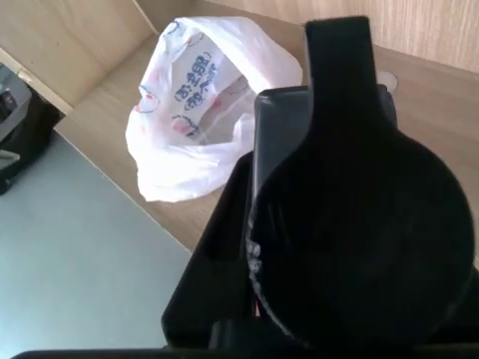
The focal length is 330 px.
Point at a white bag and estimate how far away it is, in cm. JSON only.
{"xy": [205, 96], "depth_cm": 60.7}
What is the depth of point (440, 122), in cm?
47.7
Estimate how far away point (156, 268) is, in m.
1.349
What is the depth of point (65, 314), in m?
1.337
